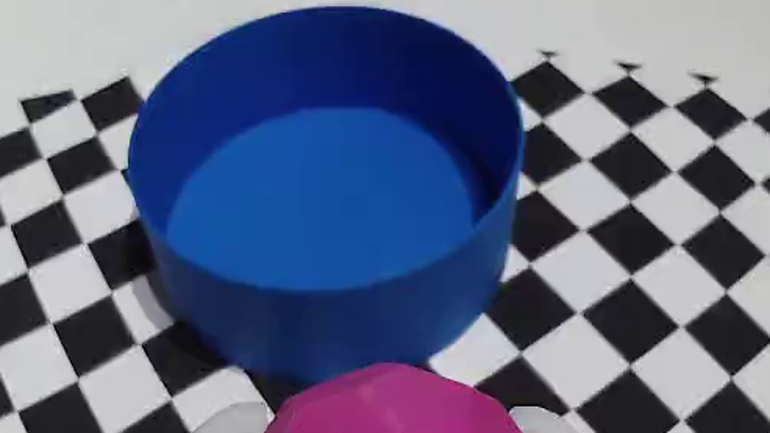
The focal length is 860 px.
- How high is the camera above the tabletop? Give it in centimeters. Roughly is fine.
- Approximately 19 centimeters
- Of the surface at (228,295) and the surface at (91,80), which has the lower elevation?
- The surface at (91,80)
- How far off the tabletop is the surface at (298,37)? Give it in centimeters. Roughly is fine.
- Approximately 3 centimeters
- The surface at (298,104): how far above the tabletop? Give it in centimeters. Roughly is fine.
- Approximately 0 centimeters
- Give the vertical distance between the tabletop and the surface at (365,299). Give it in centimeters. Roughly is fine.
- Approximately 3 centimeters
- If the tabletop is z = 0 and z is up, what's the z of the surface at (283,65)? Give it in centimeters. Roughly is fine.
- Approximately 2 centimeters
